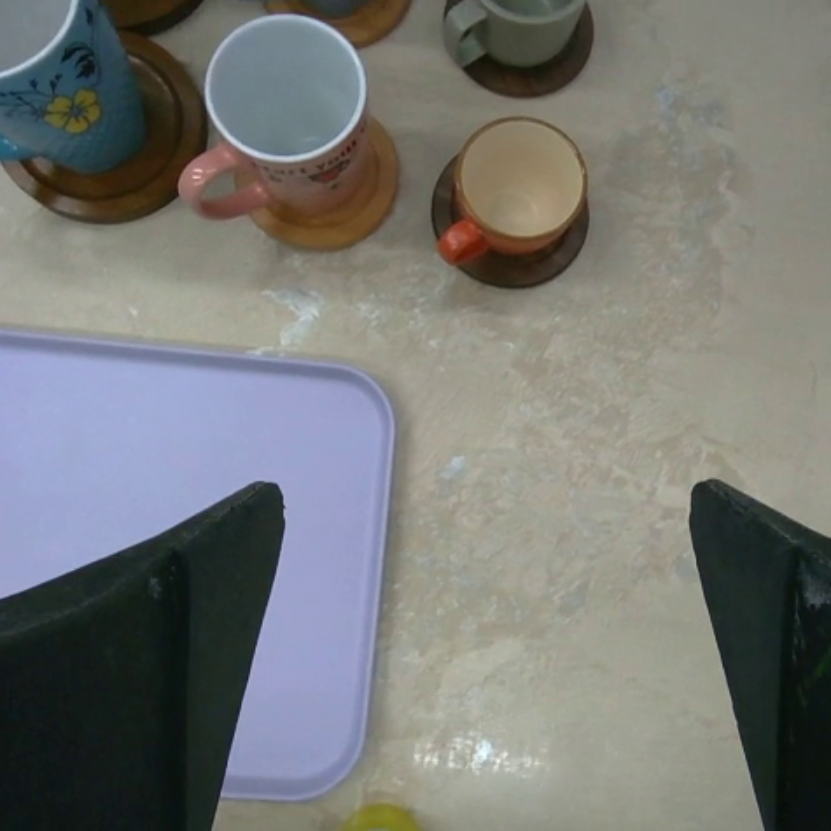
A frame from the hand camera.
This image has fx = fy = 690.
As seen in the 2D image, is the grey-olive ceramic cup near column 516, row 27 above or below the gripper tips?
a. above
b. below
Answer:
a
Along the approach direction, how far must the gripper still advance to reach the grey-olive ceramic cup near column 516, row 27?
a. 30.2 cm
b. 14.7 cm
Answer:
a
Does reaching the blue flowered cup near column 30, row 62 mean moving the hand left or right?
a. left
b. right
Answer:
a
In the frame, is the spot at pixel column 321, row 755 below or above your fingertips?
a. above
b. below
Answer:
b
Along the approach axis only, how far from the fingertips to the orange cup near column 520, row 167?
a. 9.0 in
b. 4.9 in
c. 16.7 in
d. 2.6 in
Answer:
a
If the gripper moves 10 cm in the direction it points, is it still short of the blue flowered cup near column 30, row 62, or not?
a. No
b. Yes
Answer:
b
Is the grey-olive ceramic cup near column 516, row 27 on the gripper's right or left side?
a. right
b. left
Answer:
a
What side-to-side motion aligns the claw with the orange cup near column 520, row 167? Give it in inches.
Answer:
0.6 in right
